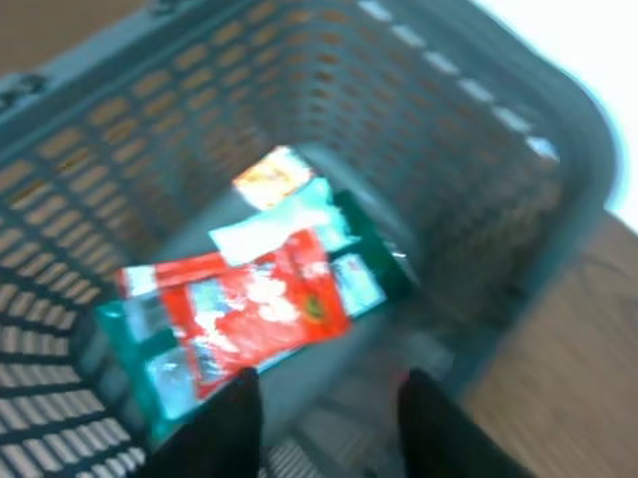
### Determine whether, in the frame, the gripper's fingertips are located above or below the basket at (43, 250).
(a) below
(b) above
(a)

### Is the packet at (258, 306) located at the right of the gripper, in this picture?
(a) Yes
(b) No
(b)

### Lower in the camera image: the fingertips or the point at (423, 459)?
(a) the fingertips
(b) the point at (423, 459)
(b)

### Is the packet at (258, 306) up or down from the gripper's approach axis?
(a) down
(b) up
(a)

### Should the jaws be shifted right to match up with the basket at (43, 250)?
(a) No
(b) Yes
(a)

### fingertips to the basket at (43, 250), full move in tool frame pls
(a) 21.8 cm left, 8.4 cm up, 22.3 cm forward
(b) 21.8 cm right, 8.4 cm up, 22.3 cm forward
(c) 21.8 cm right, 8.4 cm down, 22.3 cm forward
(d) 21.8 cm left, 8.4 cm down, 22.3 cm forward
(d)

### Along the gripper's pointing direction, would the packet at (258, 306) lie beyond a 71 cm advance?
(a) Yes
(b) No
(b)

